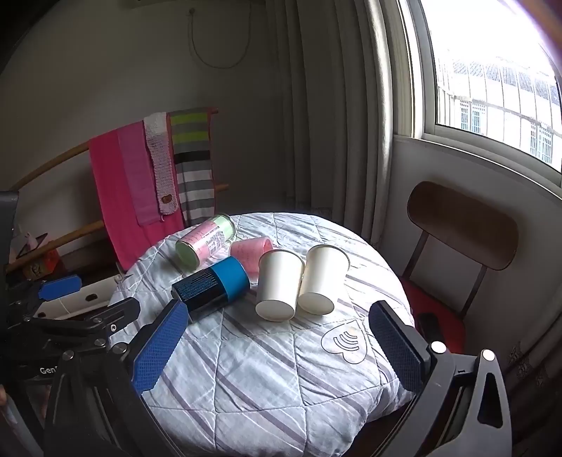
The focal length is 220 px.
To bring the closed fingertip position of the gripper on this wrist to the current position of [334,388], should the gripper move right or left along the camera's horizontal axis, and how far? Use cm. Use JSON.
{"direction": "right", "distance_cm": 6.3}

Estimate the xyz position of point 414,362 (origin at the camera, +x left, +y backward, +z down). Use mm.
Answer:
(-52, -60, 46)

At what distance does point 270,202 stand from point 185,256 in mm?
1214

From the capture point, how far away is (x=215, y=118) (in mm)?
1213

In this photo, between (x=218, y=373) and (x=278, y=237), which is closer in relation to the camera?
(x=218, y=373)

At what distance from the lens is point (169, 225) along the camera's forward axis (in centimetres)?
108.8

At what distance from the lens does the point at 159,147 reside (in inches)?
36.16

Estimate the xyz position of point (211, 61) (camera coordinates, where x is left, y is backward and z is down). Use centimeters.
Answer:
(43.2, -102.3, -119.2)

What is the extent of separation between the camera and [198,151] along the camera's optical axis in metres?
1.028

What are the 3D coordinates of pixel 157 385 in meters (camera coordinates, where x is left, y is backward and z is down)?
(0.148, -0.194, 0.178)

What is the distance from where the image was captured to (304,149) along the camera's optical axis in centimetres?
113.3

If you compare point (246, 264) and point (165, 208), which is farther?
point (165, 208)

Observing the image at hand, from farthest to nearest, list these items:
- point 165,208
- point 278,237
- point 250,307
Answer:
point 165,208
point 278,237
point 250,307

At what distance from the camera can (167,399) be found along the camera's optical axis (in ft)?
0.587

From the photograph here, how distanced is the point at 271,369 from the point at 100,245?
1.493m

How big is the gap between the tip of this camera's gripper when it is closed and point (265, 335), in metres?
0.165

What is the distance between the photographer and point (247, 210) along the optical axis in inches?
58.80

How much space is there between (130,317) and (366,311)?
29.1 centimetres

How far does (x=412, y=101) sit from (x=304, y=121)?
0.604 metres

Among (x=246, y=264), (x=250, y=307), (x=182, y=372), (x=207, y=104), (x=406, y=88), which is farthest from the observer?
(x=207, y=104)

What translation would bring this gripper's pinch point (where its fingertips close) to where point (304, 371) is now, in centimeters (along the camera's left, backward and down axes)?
(-3.1, -8.8, 11.3)

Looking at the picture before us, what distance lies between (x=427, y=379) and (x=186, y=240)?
402mm

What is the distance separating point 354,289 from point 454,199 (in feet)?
1.748

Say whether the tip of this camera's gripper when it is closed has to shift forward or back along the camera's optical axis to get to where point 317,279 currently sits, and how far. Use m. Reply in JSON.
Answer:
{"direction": "forward", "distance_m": 0.152}

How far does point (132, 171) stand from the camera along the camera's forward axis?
902 mm

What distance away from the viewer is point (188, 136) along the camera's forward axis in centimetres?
97.4

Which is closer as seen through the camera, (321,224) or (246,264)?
(246,264)
